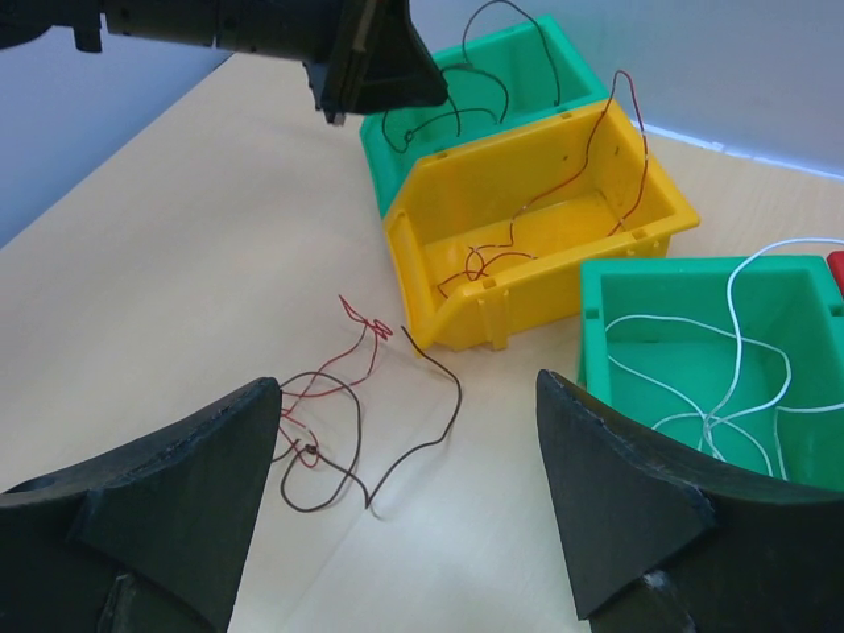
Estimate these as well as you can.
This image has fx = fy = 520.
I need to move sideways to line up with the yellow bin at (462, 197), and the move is 0.034 m right.
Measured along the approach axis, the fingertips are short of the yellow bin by 0.231 m.
